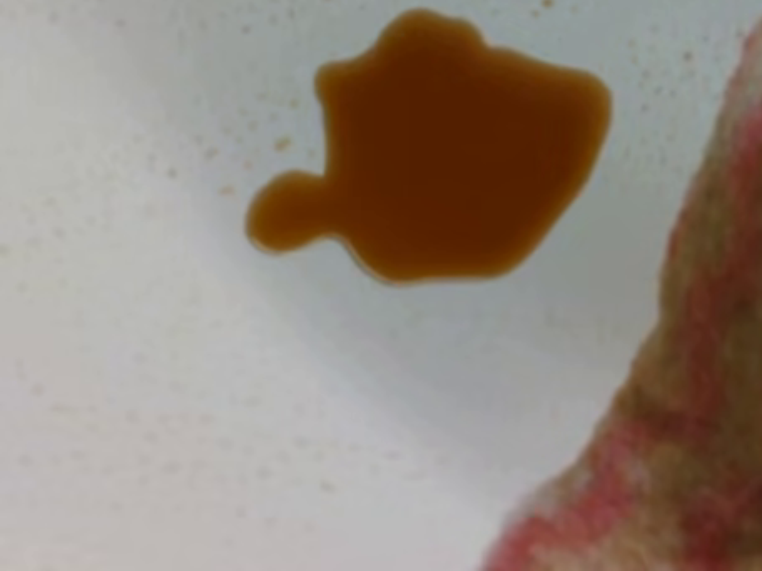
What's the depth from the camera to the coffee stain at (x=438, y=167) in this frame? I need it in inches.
About 7.8 inches.
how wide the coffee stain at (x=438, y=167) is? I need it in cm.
roughly 5.0 centimetres
